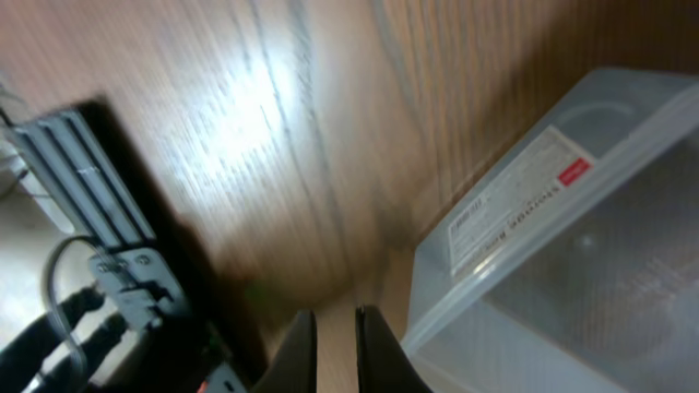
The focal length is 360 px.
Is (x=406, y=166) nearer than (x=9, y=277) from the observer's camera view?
Yes

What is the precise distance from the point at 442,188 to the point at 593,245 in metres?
0.11

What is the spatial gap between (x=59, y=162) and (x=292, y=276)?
18.6 centimetres

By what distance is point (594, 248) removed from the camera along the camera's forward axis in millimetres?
244

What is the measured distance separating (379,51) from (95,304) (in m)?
0.27

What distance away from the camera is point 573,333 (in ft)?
0.92

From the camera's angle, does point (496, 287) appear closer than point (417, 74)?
No

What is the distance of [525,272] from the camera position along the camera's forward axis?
260 millimetres

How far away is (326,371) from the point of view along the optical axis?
1.123 feet

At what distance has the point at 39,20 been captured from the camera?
22.2cm

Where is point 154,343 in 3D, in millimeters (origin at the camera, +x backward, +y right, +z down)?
(-289, -163, 121)

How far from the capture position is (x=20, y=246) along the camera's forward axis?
30.8 cm

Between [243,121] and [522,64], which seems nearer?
[522,64]

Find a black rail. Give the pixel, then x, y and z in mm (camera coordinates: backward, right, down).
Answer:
[82, 180], at (-251, -193, -12)

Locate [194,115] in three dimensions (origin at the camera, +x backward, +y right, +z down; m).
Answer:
(-0.237, -0.106, -0.055)

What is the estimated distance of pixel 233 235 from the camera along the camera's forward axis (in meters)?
0.28

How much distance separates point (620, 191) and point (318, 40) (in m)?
0.21

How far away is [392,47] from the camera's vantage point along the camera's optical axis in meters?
0.20
